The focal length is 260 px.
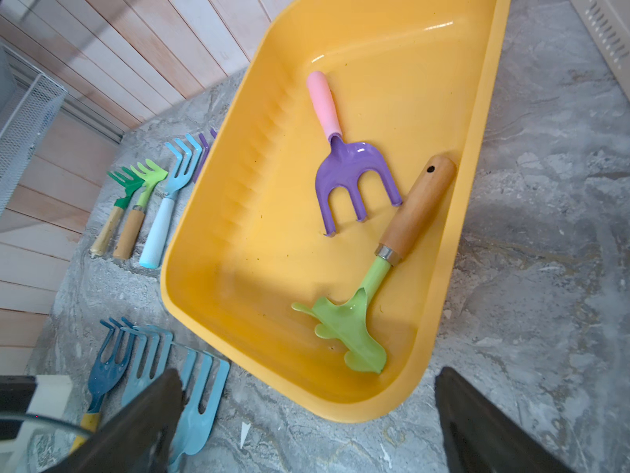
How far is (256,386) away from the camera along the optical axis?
0.249 m

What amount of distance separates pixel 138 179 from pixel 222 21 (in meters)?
0.312

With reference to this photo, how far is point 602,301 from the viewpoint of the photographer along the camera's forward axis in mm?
156

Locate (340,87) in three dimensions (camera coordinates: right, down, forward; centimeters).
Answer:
(3.0, -16.7, 31.6)

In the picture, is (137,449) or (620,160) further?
(620,160)

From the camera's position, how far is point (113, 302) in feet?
1.371

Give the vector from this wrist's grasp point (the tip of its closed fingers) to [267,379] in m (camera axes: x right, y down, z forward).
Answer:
(-0.028, 0.032, 0.067)

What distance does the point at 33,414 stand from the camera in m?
0.170

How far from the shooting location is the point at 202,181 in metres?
0.268

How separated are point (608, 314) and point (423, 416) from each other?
4.78 inches

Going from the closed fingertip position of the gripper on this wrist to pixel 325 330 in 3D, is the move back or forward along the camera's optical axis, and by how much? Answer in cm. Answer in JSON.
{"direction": "forward", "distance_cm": 11.6}

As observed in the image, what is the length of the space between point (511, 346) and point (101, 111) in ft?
3.038

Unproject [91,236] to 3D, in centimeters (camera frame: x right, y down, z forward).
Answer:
(-47.3, 0.0, 55.2)

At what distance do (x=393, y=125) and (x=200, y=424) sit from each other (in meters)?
0.334

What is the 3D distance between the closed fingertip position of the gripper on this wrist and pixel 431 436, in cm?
13.0

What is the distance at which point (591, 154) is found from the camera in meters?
0.181

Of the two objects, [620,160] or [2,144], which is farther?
[2,144]

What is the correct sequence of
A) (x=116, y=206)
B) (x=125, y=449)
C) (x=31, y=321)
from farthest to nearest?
1. (x=31, y=321)
2. (x=116, y=206)
3. (x=125, y=449)

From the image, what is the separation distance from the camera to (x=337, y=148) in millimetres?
271

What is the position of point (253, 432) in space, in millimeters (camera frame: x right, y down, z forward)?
(-54, 161, 235)

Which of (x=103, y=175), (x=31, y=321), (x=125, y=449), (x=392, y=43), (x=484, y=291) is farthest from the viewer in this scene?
(x=103, y=175)

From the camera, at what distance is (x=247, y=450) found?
0.232 metres

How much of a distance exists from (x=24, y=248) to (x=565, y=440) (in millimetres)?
886

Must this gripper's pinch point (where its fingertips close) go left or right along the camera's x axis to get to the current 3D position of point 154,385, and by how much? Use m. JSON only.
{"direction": "left", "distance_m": 0.049}

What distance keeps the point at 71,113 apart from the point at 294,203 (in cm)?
72.2

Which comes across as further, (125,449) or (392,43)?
(392,43)

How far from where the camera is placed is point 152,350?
328 mm
